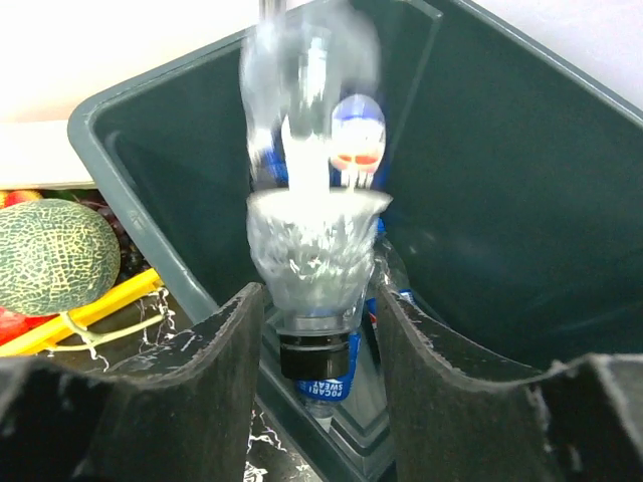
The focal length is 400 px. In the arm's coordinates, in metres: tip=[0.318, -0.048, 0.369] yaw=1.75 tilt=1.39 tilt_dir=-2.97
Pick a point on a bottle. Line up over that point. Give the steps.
Bottle: at (389, 271)
Spot straight below the gripper: (320, 296)
Gap right in the picture ≈ 0.102 m
Gap up in the picture ≈ 0.154 m
Picture right, in the arm's axes = (cos(yaw), sin(yaw)) = (cos(1.75), sin(1.75)) = (-0.178, 0.984)
Picture up, in the arm's axes = (-sin(yaw), cos(yaw)) = (-0.984, -0.178)
Move = gap right * picture right + gap up * picture up = 0.102 * (-0.178, 0.984) + 0.154 * (-0.984, -0.178) = (-0.170, 0.073) m
Target = tip + move = (0.318, -0.048) + (-0.170, 0.073) = (0.148, 0.025) m
Length of the move = sqrt((-0.170)^2 + 0.073^2) = 0.185 m
Lined up before the move (within 0.02 m)? 0.185 >= 0.02, so no
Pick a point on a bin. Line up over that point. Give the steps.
Bin: at (514, 220)
Spot straight below the gripper: (320, 296)
Gap right in the picture ≈ 0.180 m
Gap up in the picture ≈ 0.133 m
Picture right, in the arm's axes = (cos(yaw), sin(yaw)) = (cos(1.75), sin(1.75)) = (-0.178, 0.984)
Picture up, in the arm's axes = (-sin(yaw), cos(yaw)) = (-0.984, -0.178)
Move = gap right * picture right + gap up * picture up = 0.180 * (-0.178, 0.984) + 0.133 * (-0.984, -0.178) = (-0.163, 0.153) m
Target = tip + move = (0.318, -0.048) + (-0.163, 0.153) = (0.155, 0.105) m
Length of the move = sqrt((-0.163)^2 + 0.153^2) = 0.224 m
Lined up before the move (within 0.02 m)? 0.224 >= 0.02, so no
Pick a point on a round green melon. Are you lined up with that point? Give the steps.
Round green melon: at (58, 246)
Spot straight below the gripper: (320, 296)
Gap right in the picture ≈ -0.221 m
Gap up in the picture ≈ 0.114 m
Picture right, in the arm's axes = (cos(yaw), sin(yaw)) = (cos(1.75), sin(1.75)) = (-0.178, 0.984)
Picture up, in the arm's axes = (-sin(yaw), cos(yaw)) = (-0.984, -0.178)
Move = gap right * picture right + gap up * picture up = -0.221 * (-0.178, 0.984) + 0.114 * (-0.984, -0.178) = (-0.073, -0.238) m
Target = tip + move = (0.318, -0.048) + (-0.073, -0.238) = (0.245, -0.286) m
Length of the move = sqrt((-0.073)^2 + (-0.238)^2) = 0.249 m
Lined up (within 0.02 m)? 0.249 >= 0.02, so no
